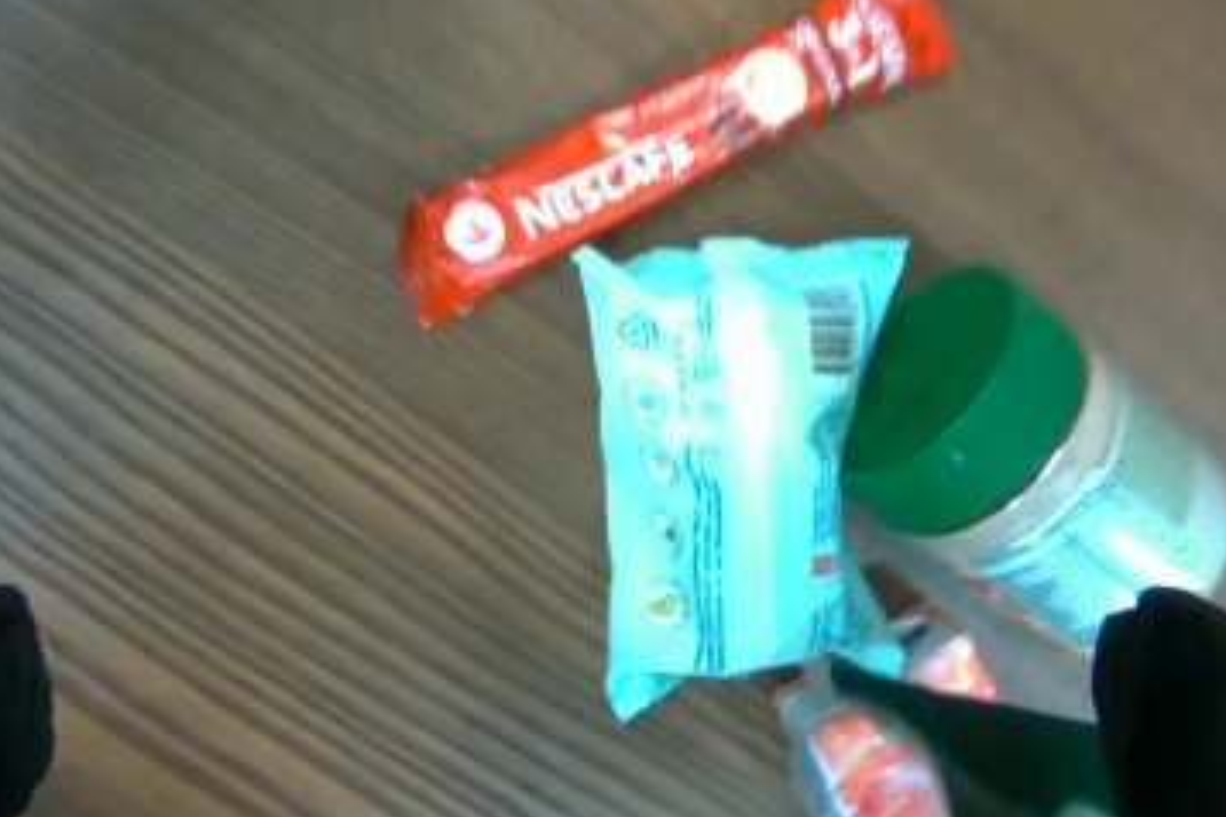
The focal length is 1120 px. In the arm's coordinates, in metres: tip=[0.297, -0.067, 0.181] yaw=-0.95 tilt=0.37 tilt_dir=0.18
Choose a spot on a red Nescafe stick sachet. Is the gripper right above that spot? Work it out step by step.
Red Nescafe stick sachet: at (503, 221)
Going straight down, the gripper lands at: (457, 299)
Offset right in the image ≈ 0.012 m
Offset up in the image ≈ 0.020 m
Image right, in the arm's axes = (cos(yaw), sin(yaw)) = (cos(-0.95), sin(-0.95)) = (0.582, -0.813)
Image up, in the arm's axes = (-sin(yaw), cos(yaw)) = (0.813, 0.582)
Move = offset right × image right + offset up × image up = 0.012 × (0.582, -0.813) + 0.020 × (0.813, 0.582) = (0.023, 0.002) m
Goal = tip + move = (0.297, -0.067) + (0.023, 0.002) = (0.320, -0.065) m
Distance to move = √(0.023² + 0.002²) = 0.023 m
Lined up (within 0.02 m)? 0.023 ≥ 0.02, so no
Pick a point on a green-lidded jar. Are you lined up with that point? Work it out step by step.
Green-lidded jar: at (1014, 458)
Going straight down, the gripper lands at: (457, 299)
Offset right in the image ≈ 0.120 m
Offset up in the image ≈ -0.028 m
Image right, in the arm's axes = (cos(yaw), sin(yaw)) = (cos(-0.95), sin(-0.95)) = (0.582, -0.813)
Image up, in the arm's axes = (-sin(yaw), cos(yaw)) = (0.813, 0.582)
Move = offset right × image right + offset up × image up = 0.120 × (0.582, -0.813) + (-0.028) × (0.813, 0.582) = (0.047, -0.114) m
Goal = tip + move = (0.297, -0.067) + (0.047, -0.114) = (0.344, -0.181) m
Distance to move = √(0.047² + (-0.114)²) = 0.123 m
Lined up (within 0.02 m)? 0.123 ≥ 0.02, so no
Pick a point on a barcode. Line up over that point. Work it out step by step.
Barcode: at (832, 307)
Going straight down, the gripper lands at: (457, 299)
Offset right in the image ≈ 0.089 m
Offset up in the image ≈ 0.001 m
Image right, in the arm's axes = (cos(yaw), sin(yaw)) = (cos(-0.95), sin(-0.95)) = (0.582, -0.813)
Image up, in the arm's axes = (-sin(yaw), cos(yaw)) = (0.813, 0.582)
Move = offset right × image right + offset up × image up = 0.089 × (0.582, -0.813) + 0.001 × (0.813, 0.582) = (0.053, -0.072) m
Goal = tip + move = (0.297, -0.067) + (0.053, -0.072) = (0.350, -0.139) m
Distance to move = √(0.053² + (-0.072)²) = 0.089 m
Lined up before moving (within 0.02 m)? 0.089 ≥ 0.02, so no
